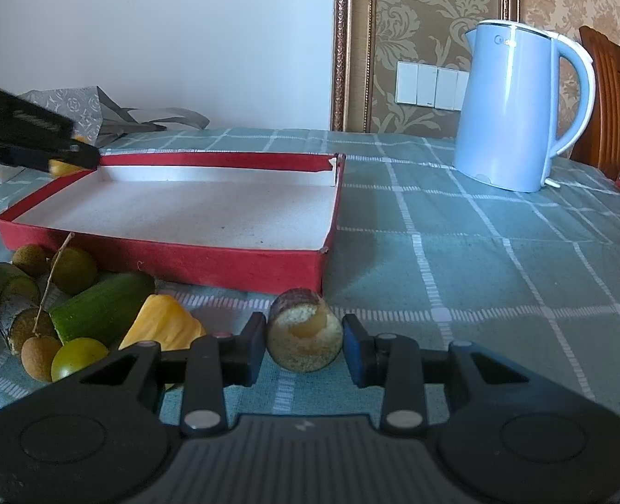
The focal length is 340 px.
Seen from the camera, the checked tablecloth at (475, 277) lies at a depth of 0.240 meters.
Seen from the camera, the blue kettle at (517, 105) lies at a depth of 0.366 meters.
Seen from the camera, the dark rind at (305, 337) lies at a depth of 0.130 meters.
Seen from the camera, pixel (476, 4) lies at a depth of 0.524 meters.
Seen from the camera, pixel (378, 362) lies at a depth of 0.094 meters.
